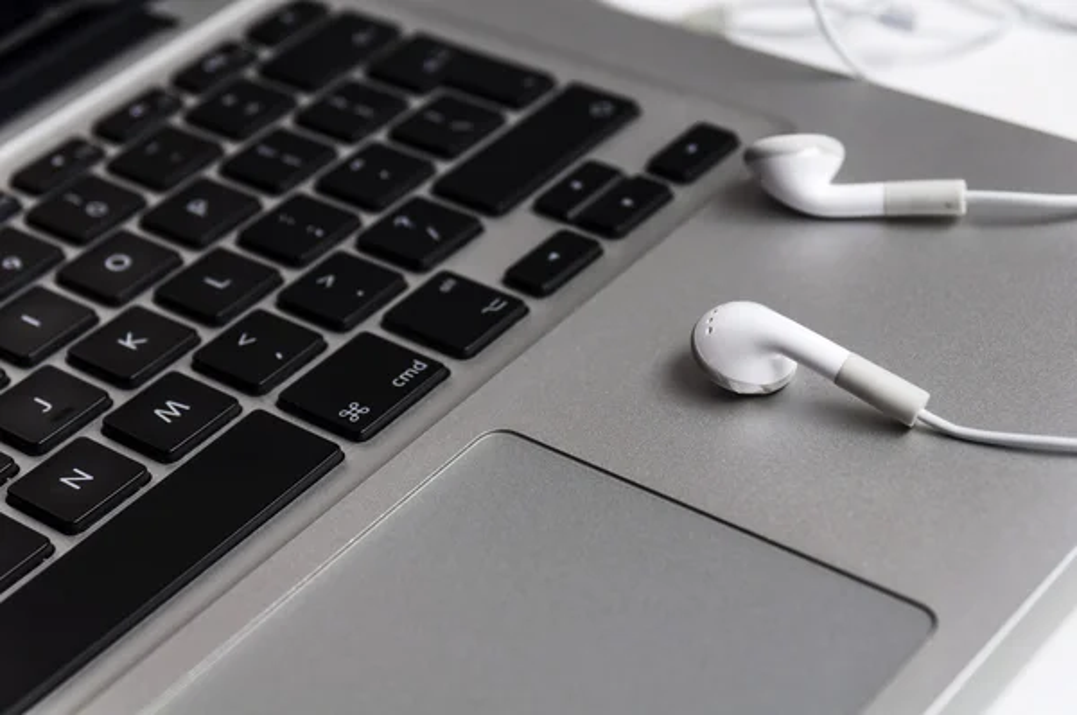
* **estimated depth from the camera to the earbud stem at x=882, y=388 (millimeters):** 376
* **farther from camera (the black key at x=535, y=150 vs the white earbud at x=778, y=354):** black key
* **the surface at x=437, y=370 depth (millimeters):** 397
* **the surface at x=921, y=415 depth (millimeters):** 375
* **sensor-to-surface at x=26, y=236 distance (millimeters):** 436
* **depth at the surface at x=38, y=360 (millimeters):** 407
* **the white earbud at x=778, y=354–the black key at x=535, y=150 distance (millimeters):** 80
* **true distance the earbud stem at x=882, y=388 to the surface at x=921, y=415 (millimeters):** 7
